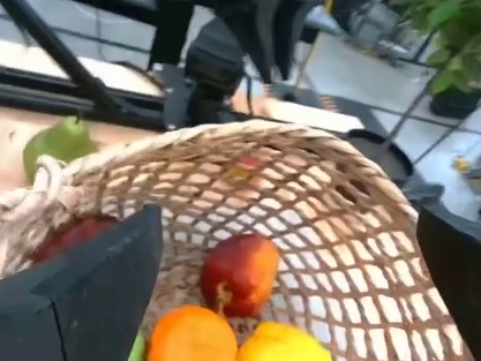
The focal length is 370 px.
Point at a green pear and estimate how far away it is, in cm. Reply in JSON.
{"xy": [65, 142], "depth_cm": 39.5}
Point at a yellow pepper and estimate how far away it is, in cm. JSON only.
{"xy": [278, 343], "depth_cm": 30.6}
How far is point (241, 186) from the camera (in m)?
0.37
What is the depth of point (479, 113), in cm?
382.2
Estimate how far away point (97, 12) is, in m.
0.81
